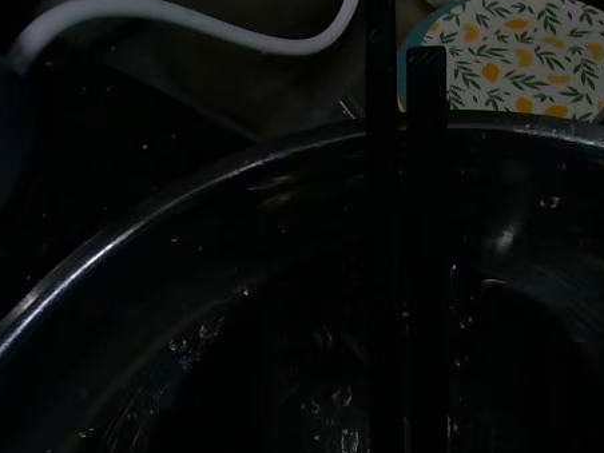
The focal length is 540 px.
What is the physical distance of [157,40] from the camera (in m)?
0.304

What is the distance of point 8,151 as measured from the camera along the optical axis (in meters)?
0.213

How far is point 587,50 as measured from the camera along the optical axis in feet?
1.369

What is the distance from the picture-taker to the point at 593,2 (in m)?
0.443

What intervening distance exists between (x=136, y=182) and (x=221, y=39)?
152 millimetres

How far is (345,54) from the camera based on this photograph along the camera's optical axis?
1.488 ft

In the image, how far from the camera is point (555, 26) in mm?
437

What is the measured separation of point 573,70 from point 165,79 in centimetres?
31.5

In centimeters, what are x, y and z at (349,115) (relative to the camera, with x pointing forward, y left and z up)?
(45.5, -4.0, 9.4)

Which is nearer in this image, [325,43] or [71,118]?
[71,118]

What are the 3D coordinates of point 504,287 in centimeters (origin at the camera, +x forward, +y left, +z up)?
(9.8, -3.8, -1.2)

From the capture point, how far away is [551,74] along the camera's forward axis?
0.410 m

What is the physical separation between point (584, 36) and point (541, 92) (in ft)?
0.252

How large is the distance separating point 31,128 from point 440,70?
0.620ft

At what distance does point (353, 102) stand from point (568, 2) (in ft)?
0.684

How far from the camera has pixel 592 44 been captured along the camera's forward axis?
41.9cm

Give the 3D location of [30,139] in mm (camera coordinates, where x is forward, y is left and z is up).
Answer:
(224, 111, 35)

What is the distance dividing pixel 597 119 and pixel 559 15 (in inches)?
4.76

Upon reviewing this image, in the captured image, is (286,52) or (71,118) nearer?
(71,118)

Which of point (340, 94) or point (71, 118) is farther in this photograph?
point (340, 94)

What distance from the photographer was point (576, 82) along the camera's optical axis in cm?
40.3
